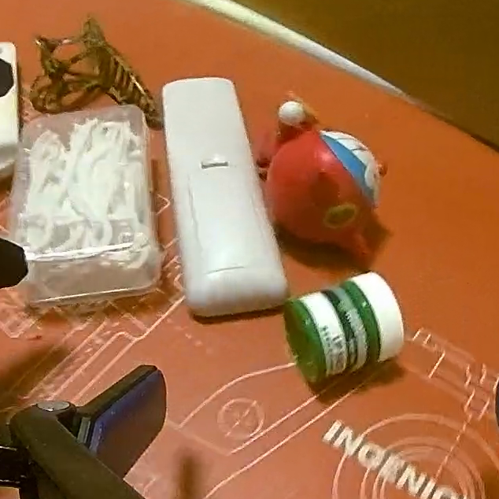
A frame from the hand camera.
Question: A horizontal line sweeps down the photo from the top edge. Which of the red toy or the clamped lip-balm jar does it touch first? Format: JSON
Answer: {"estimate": "the red toy"}

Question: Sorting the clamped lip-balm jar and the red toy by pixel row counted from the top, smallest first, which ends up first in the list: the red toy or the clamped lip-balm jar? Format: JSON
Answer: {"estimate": "the red toy"}

